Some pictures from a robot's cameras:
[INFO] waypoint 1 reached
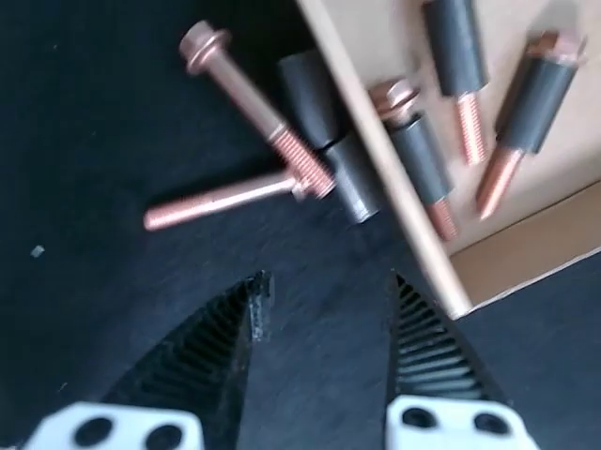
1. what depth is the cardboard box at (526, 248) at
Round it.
20 cm
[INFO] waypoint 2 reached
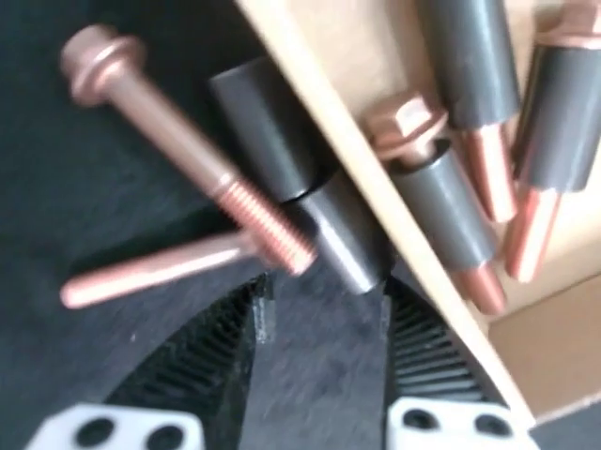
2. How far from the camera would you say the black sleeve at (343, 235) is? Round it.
13 cm
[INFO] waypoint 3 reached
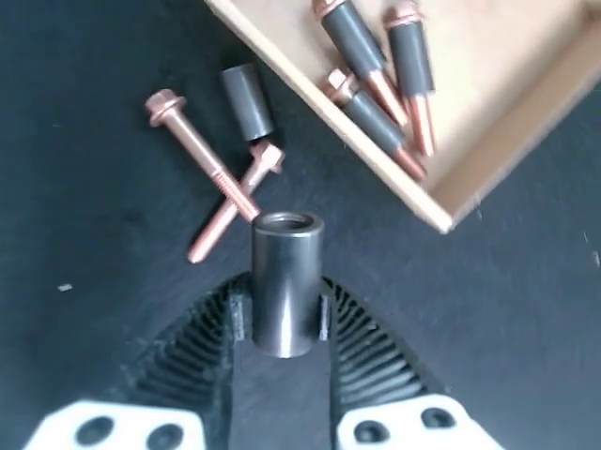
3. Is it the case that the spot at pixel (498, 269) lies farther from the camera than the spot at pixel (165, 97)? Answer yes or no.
yes
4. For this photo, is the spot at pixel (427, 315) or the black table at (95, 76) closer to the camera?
the black table at (95, 76)
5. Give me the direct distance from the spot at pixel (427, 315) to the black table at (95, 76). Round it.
24 cm
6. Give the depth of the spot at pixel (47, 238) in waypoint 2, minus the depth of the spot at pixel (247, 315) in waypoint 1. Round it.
2 cm
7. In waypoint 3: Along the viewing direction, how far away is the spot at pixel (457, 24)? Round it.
23 cm
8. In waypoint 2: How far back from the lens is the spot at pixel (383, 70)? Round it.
12 cm
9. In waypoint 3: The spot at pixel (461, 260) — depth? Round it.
28 cm
